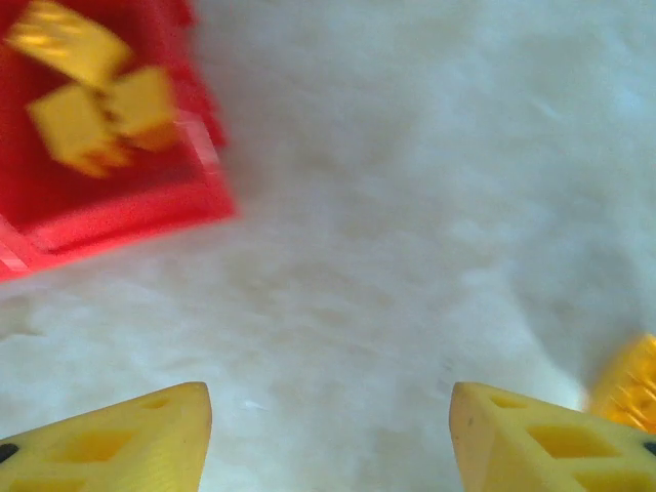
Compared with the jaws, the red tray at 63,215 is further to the left in the image.
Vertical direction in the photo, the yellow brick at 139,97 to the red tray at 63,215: down.
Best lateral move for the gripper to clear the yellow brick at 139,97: right.
